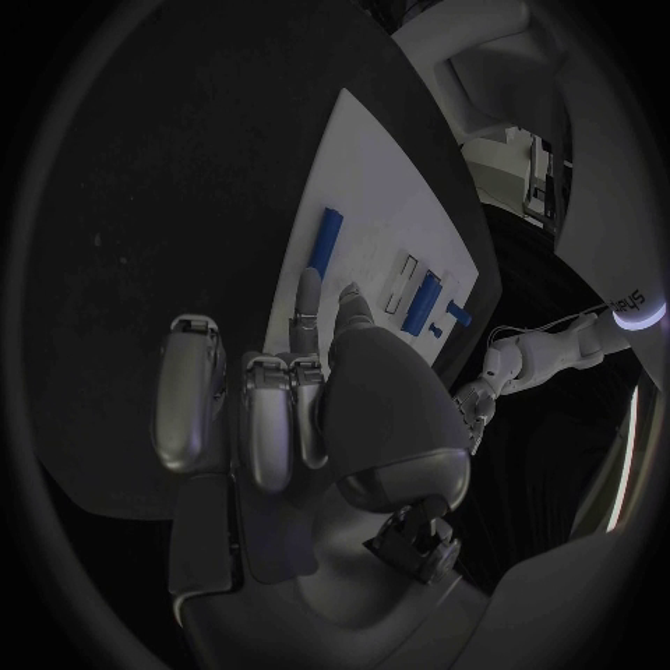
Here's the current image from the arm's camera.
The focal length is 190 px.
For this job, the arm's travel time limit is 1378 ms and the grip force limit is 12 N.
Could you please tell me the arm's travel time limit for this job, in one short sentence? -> The arm's travel time limit is 1378 ms.
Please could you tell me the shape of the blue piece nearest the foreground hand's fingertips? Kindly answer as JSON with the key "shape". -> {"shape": "long bar"}
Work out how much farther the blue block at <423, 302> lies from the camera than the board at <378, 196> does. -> around 0.057 m
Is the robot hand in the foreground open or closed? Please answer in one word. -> Open
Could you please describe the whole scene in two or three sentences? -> A grey robotic hand reaches over a dark table towards a pale board with several blue pieces on it. Another robotic hand and arm can be seen on the right. The view is dim and has the curved, dark edges of a wide-angle lens.
